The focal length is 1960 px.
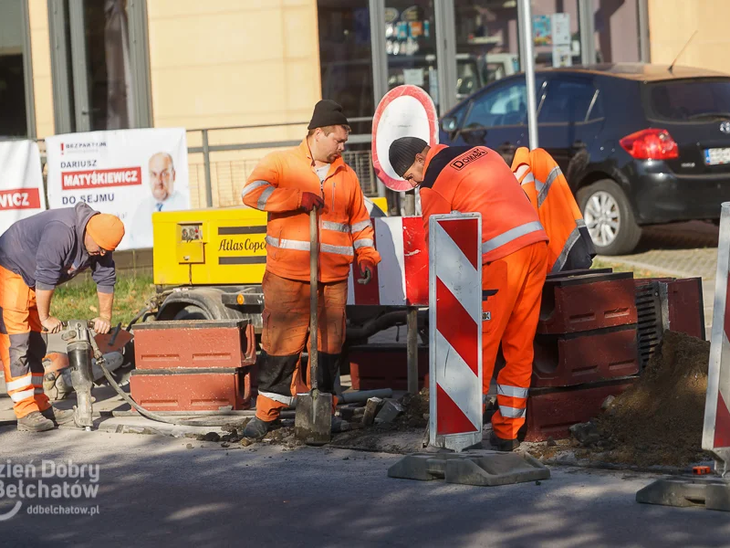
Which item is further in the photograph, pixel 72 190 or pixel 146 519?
pixel 72 190

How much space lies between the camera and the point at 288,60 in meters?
27.8

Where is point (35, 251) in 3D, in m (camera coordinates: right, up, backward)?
(-2.15, 0.15, -12.77)

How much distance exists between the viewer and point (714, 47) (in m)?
28.1

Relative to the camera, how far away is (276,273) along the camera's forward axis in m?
12.0

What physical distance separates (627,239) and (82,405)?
9.05 m

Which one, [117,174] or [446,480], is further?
[117,174]

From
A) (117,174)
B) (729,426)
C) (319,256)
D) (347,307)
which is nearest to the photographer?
(729,426)

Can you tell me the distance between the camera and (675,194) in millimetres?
19821

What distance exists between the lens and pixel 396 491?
372 inches

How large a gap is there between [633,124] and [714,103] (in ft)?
3.29

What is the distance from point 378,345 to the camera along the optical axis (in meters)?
14.1

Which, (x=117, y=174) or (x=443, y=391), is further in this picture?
(x=117, y=174)

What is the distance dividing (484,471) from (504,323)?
1222mm

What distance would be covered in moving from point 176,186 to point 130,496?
41.3ft

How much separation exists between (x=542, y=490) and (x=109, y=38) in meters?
20.5

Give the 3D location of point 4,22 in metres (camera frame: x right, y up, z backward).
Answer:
(-5.26, 3.66, -28.56)

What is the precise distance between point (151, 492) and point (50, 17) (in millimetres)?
19511

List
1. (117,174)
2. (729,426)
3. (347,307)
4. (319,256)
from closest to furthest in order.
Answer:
(729,426), (319,256), (347,307), (117,174)

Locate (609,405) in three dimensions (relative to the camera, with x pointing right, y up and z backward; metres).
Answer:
(1.38, -0.74, -11.13)

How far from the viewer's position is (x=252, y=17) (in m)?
27.7

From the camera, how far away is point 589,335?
10997 millimetres

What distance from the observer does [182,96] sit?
2799cm
